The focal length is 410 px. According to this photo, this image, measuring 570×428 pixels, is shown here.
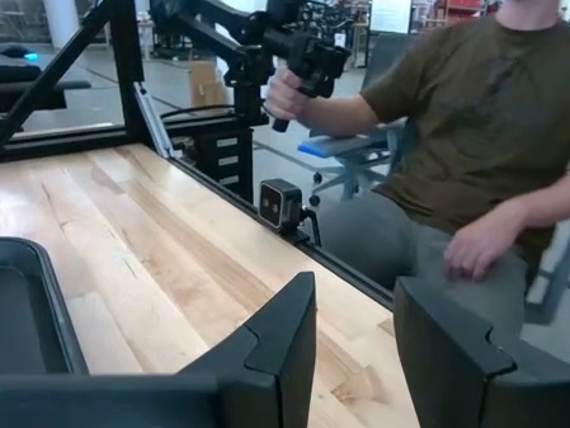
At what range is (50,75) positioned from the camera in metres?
0.61

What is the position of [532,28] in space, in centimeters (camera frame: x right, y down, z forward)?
(37.3, -28.0, 58.9)

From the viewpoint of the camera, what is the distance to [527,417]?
0.05m

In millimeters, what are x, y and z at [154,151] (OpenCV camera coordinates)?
(-221, -106, 722)

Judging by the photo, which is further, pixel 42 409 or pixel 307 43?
pixel 307 43

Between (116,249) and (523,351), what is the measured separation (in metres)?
0.44

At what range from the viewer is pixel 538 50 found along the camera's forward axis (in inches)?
23.00

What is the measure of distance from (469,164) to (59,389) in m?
0.70

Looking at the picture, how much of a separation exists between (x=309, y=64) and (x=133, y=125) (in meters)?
0.37

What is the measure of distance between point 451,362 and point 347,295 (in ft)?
1.05

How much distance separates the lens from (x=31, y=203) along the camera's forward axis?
53.6 cm

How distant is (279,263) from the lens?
16.77 inches

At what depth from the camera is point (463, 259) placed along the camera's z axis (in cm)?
54.9

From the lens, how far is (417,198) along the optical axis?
0.71 meters

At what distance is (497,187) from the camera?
636 mm

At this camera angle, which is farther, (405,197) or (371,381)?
(405,197)

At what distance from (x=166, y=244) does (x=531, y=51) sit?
58.5 centimetres

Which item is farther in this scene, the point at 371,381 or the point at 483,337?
the point at 371,381

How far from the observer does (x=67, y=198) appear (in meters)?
0.55

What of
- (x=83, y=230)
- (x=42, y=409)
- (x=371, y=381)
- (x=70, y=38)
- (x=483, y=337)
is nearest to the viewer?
(x=42, y=409)

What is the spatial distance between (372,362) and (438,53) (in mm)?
581

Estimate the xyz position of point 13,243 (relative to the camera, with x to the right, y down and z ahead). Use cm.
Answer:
(-25.2, 2.7, 40.1)

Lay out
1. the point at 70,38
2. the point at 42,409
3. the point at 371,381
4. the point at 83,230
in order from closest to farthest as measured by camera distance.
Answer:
the point at 42,409 < the point at 371,381 < the point at 83,230 < the point at 70,38
